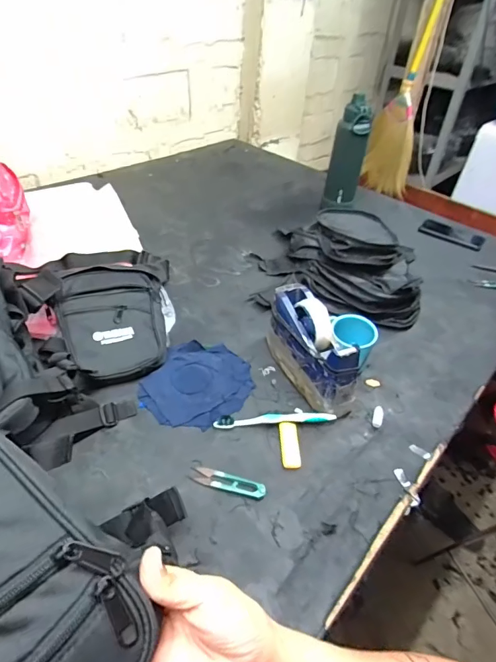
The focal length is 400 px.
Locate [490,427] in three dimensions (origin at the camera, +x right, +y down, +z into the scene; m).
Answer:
(0.542, 0.215, 0.905)

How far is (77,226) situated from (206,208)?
0.355m

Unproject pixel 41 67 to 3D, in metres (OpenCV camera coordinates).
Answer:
(-0.542, -0.692, 1.066)

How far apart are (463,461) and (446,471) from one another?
0.108 meters

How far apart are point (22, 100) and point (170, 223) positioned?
511mm

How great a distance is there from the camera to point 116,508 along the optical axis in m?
0.502

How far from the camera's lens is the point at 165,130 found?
1399mm

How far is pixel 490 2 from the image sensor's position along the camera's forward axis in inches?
64.51

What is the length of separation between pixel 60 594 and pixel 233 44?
1.660 m

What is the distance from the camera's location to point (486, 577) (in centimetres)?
123.9

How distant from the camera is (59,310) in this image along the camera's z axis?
67.6 centimetres

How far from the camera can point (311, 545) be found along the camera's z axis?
482mm

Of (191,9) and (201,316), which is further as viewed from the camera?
(191,9)

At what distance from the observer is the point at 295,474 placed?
21.59 inches

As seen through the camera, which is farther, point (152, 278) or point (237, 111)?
point (237, 111)

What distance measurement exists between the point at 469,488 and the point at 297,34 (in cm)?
176.3

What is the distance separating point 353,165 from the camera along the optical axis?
106.1cm

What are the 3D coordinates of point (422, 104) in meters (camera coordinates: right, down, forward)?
(0.735, -0.949, 1.702)

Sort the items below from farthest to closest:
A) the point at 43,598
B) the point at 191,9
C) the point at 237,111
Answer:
the point at 237,111 → the point at 191,9 → the point at 43,598

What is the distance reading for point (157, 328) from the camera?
0.699m

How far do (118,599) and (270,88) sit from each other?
1.658m

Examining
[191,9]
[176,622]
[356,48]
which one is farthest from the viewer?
[356,48]

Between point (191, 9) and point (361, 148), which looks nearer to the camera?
point (361, 148)
